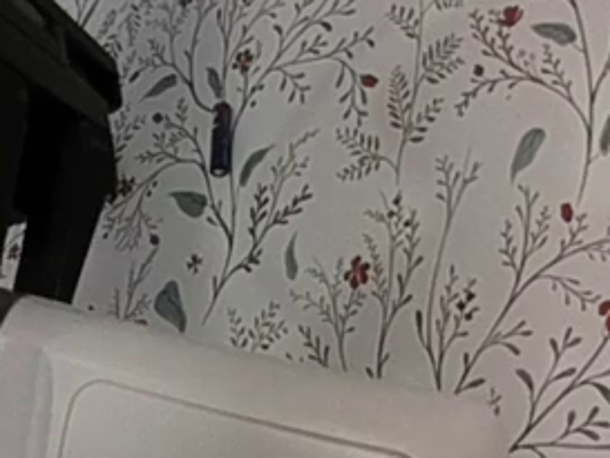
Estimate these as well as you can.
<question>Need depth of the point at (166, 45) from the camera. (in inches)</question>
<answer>About 19.4 in</answer>
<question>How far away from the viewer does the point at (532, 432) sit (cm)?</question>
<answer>About 28.0 cm</answer>
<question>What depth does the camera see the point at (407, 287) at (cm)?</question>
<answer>About 33.4 cm</answer>
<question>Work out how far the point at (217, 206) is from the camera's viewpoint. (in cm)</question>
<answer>About 41.4 cm</answer>
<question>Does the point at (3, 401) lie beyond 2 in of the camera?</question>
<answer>Yes</answer>
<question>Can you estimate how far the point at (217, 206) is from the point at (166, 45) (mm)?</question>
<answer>About 142 mm</answer>
